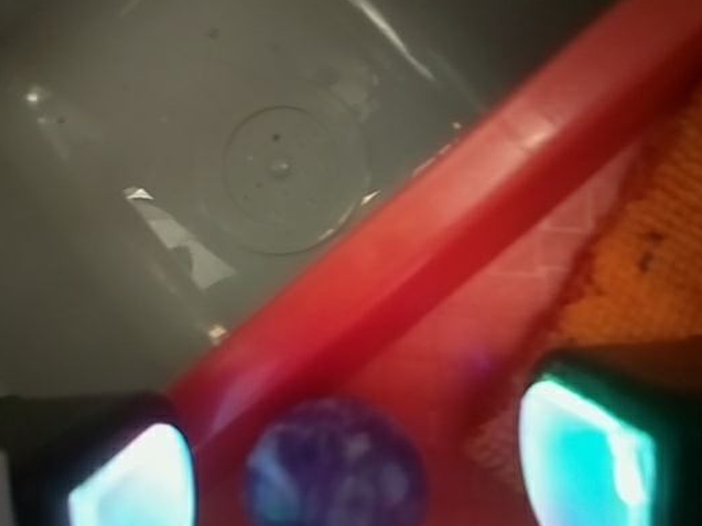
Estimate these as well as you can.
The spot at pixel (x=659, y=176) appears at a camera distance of 62mm.
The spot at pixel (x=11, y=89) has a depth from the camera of 158mm.
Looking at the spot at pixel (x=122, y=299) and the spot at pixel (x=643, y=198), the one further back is the spot at pixel (x=122, y=299).
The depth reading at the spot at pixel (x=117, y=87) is 158mm.
